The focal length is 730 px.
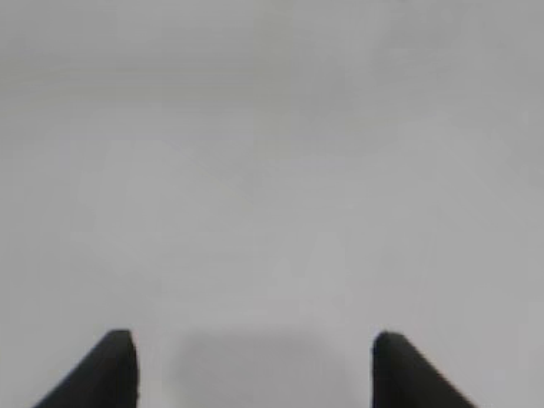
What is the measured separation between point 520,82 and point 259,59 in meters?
0.138

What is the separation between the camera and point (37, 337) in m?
0.359

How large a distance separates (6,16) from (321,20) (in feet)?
0.559

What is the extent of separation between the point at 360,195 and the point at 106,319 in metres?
0.142

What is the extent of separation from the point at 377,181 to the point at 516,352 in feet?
0.351

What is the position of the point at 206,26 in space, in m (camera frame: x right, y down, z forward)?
(-0.035, -0.096, 0.396)

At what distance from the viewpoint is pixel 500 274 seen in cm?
37.0

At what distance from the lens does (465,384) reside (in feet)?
1.172

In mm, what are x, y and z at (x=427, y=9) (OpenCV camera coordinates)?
(84, -106, 400)

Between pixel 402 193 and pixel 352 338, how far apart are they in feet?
0.256

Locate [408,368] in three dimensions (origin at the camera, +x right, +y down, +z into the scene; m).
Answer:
(0.020, 0.024, 0.107)

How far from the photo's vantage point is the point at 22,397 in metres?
0.352

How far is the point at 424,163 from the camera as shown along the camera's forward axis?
0.381 meters

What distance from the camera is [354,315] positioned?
1.192 ft

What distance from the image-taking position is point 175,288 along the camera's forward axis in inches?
14.37

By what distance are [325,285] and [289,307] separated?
0.021 m

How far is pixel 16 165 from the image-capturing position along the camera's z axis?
378 mm

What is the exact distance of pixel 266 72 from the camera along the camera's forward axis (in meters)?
0.391
